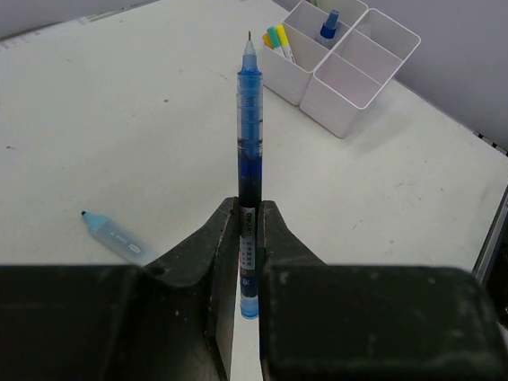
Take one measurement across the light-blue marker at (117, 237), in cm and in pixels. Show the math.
Actual span: about 2.4 cm
Edges: (110, 248), (123, 229)
Span in pixels = sqrt((123 - 110)^2 + (248 - 229)^2) = 23 px
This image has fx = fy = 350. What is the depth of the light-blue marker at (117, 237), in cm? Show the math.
Depth = focal length * actual span / span in pixels = 350 * 2.4 / 23 = 36.5 cm
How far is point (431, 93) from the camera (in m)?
0.72
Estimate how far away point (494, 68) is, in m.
0.63
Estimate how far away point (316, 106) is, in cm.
55.0
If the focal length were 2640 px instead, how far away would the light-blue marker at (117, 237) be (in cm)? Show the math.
Depth = focal length * actual span / span in pixels = 2640 * 2.4 / 23 = 275.5 cm
